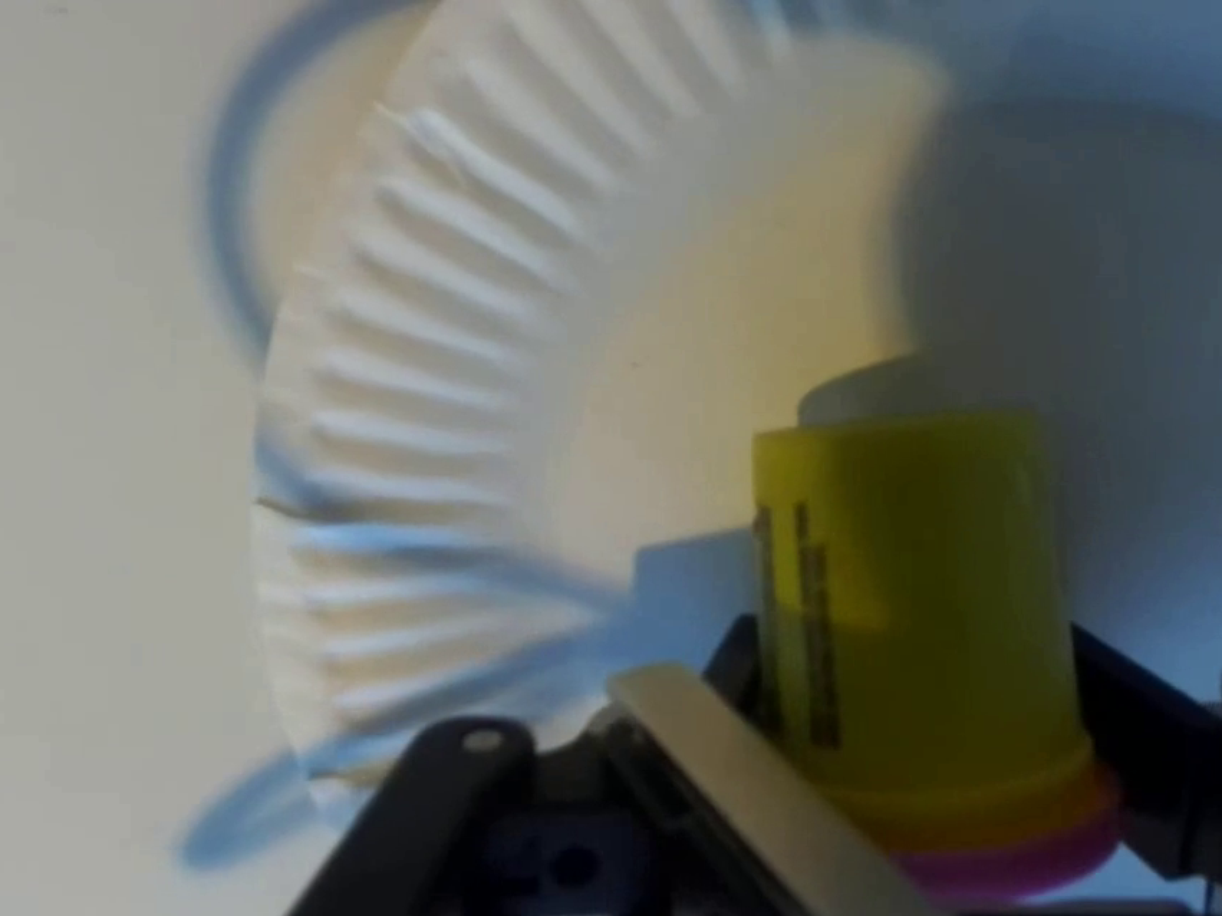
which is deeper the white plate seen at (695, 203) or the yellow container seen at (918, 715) the white plate
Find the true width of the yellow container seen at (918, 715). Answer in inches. 1.5 in
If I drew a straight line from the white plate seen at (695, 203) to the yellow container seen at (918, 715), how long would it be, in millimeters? 74 mm
